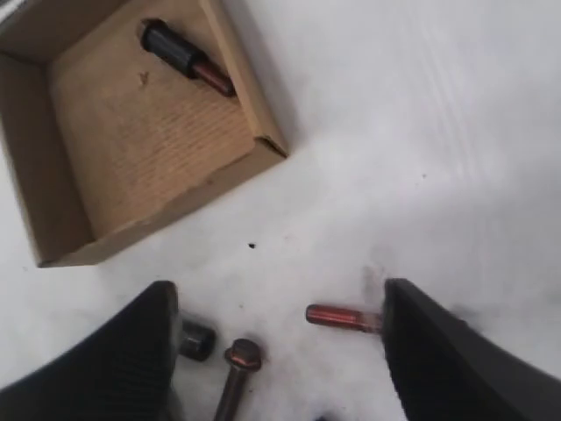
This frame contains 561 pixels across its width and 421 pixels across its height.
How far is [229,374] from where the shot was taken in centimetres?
23.8

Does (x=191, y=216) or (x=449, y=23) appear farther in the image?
(x=191, y=216)

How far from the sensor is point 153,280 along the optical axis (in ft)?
0.881

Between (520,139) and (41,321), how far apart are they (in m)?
0.314

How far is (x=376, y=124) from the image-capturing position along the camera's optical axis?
0.232 meters

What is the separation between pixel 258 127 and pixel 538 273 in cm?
14.8

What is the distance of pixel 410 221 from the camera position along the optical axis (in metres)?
0.222

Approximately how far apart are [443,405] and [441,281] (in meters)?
0.139

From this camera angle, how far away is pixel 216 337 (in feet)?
0.820

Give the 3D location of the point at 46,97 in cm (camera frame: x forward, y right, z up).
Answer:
(30.6, -16.6, 6.6)

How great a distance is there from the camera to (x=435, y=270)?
215mm

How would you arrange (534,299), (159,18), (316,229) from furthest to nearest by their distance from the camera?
(159,18) > (316,229) > (534,299)

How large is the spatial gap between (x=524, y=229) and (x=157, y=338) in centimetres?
17.9

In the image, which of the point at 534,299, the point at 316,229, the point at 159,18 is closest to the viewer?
the point at 534,299

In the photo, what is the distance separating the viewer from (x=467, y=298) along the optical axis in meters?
0.210

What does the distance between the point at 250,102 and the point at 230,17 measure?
0.083 meters

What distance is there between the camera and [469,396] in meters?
0.072

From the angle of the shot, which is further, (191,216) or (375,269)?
(191,216)

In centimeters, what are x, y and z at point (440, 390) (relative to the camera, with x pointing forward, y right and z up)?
(8.4, 3.1, -3.9)

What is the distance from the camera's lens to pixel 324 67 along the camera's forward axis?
245mm

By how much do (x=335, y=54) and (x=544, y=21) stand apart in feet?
0.339

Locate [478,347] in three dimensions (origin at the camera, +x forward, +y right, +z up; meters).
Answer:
(0.082, 0.037, -0.030)

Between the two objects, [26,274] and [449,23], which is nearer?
[449,23]
